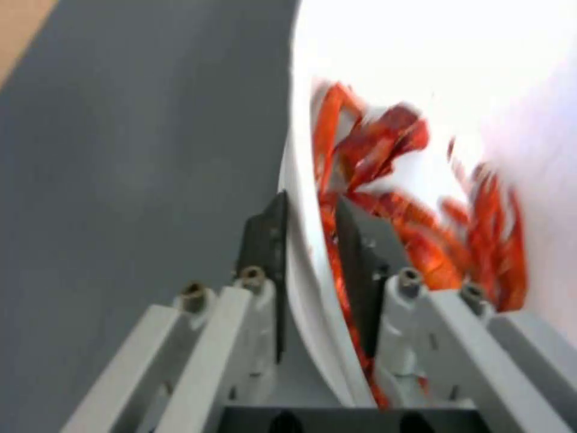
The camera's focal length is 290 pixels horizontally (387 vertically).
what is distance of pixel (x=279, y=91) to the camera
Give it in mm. 197 millimeters
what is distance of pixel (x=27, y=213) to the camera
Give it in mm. 142 millimeters
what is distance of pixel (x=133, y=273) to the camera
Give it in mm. 150 millimeters
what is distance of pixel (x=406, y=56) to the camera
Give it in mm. 182 millimeters
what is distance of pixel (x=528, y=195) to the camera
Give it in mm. 183 millimeters
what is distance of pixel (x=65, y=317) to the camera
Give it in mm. 138 millimeters
